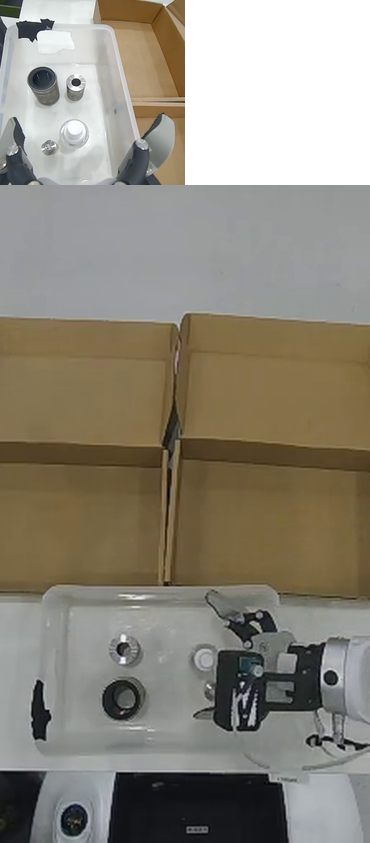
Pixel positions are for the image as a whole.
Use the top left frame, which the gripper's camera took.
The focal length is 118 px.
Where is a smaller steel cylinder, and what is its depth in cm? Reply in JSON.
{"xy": [76, 87], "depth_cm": 23.0}
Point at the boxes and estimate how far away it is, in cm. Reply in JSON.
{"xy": [145, 58], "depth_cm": 33.3}
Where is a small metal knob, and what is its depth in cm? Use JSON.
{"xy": [49, 147], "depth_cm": 19.0}
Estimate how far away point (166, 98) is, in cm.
21.9
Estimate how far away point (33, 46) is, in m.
0.247
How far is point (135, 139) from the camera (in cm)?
15.8
